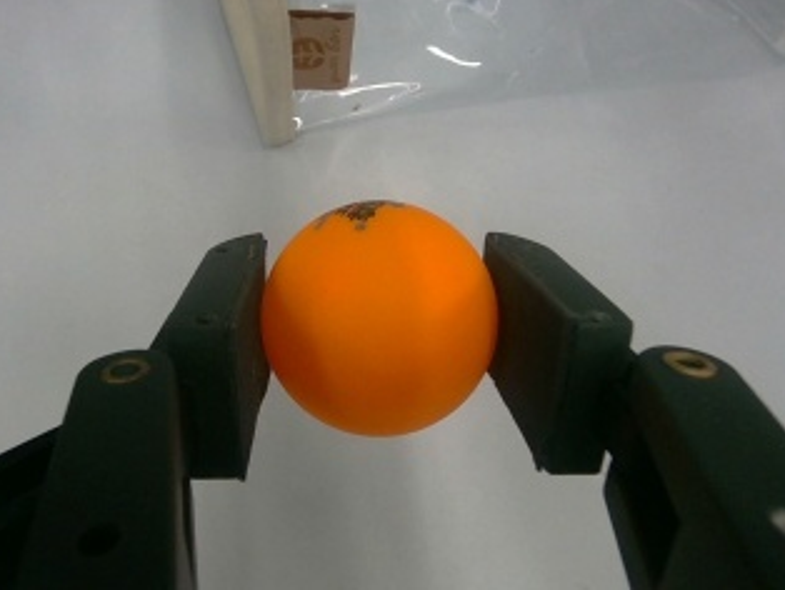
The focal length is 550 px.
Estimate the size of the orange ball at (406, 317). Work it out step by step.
True span ~ 4.1 cm
Endpoints: (263, 317), (496, 317)
Span in pixels = 496 - 263 = 233 px
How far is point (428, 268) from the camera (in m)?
0.089
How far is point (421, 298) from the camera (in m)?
0.087
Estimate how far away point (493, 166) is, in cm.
19.2
